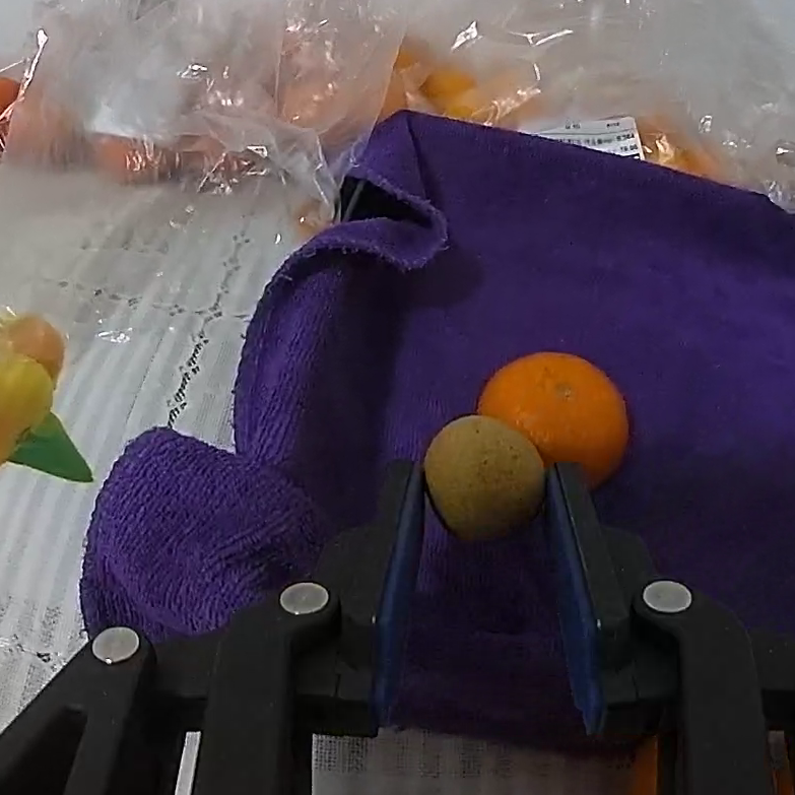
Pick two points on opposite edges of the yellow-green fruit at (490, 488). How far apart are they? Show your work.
Actual size ≈ 2.3 cm
Edge pixels: (456, 419), (511, 530)
Size in the image = √((511 − 456)² + (530 − 419)²) = 124 px
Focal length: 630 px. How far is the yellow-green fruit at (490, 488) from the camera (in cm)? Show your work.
Distance = focal length × actual size ÷ size in the image = 630 × 2.3 ÷ 124 = 11.7 cm
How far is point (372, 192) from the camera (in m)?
0.205
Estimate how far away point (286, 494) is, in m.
0.110
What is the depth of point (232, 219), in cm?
22.7
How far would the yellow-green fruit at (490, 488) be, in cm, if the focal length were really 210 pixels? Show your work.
Distance = focal length × actual size ÷ size in the image = 210 × 2.3 ÷ 124 = 3.9 cm
